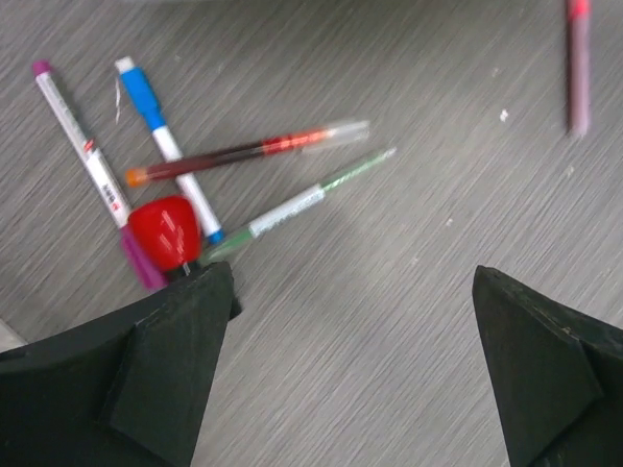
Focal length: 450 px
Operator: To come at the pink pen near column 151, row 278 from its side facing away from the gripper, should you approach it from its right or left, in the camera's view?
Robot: left
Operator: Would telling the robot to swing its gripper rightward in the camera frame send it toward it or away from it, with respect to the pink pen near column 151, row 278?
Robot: away from it
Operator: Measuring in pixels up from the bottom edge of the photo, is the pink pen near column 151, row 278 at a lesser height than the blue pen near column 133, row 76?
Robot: yes
